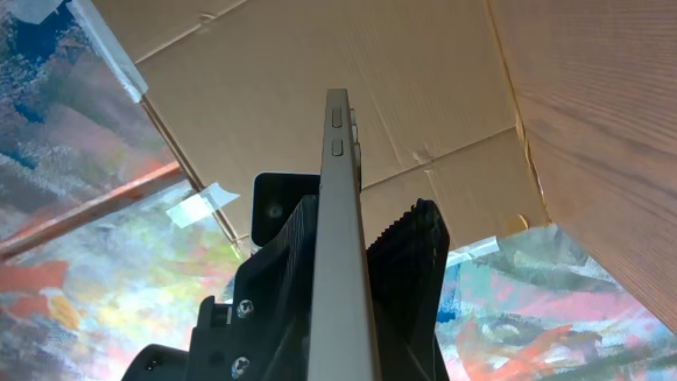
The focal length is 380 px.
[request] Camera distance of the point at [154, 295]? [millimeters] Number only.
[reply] 845
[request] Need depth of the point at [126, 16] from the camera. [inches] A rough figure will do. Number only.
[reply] 24
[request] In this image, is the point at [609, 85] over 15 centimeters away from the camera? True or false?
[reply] true
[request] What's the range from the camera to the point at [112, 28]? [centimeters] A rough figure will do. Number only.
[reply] 62
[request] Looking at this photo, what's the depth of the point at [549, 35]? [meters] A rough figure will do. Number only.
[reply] 0.45
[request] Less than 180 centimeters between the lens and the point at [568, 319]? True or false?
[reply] true
